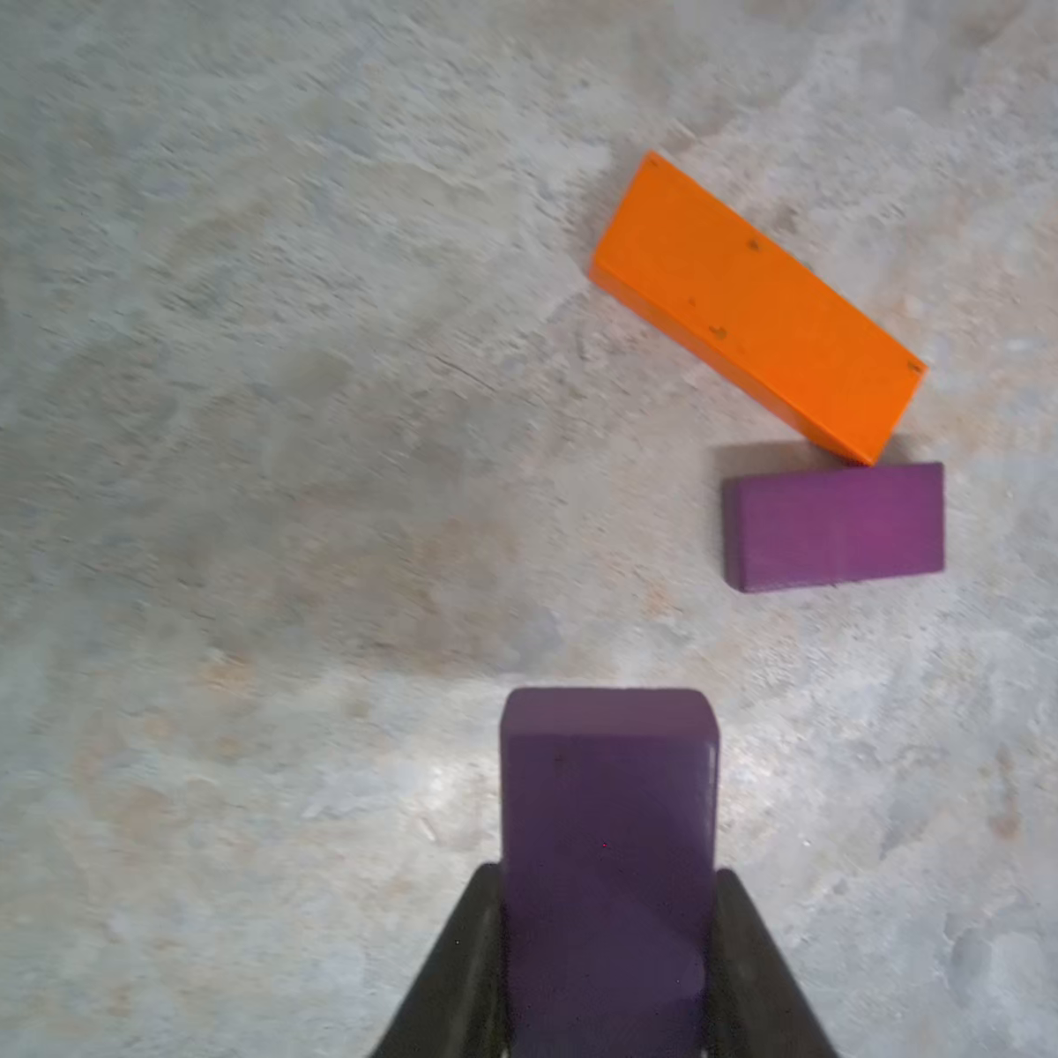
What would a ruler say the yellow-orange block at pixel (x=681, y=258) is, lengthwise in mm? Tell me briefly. Roughly 86 millimeters at its longest.
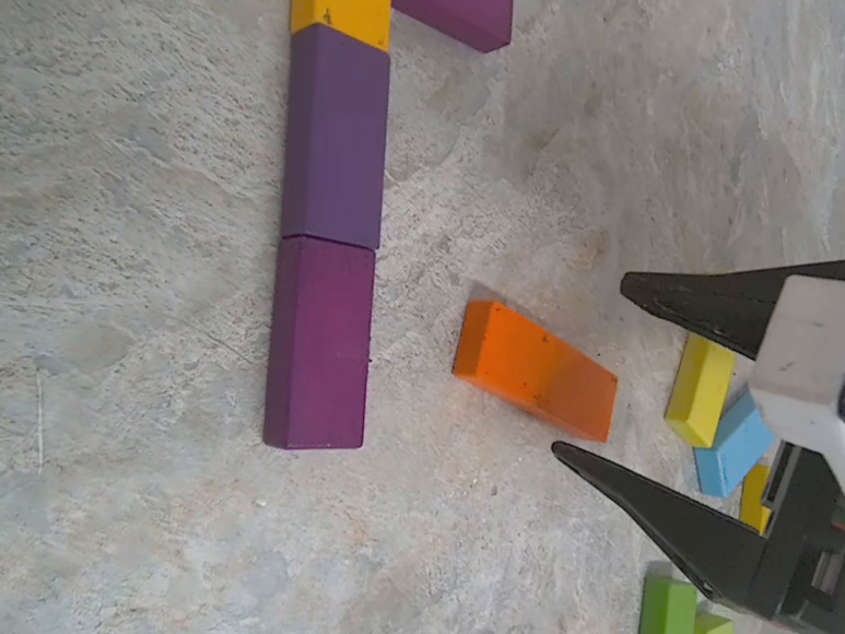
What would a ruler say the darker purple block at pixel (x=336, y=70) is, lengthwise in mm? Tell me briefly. Roughly 59 millimeters at its longest.
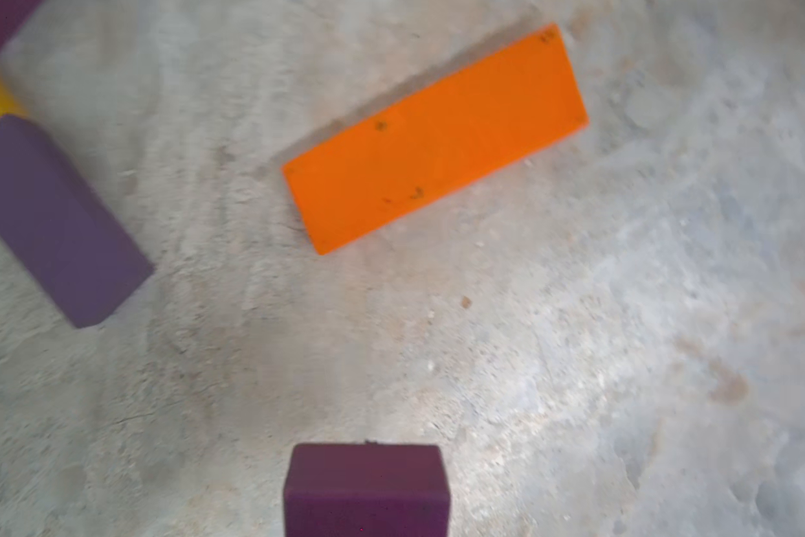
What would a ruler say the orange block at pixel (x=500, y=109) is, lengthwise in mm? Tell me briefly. Roughly 86 millimeters at its longest.
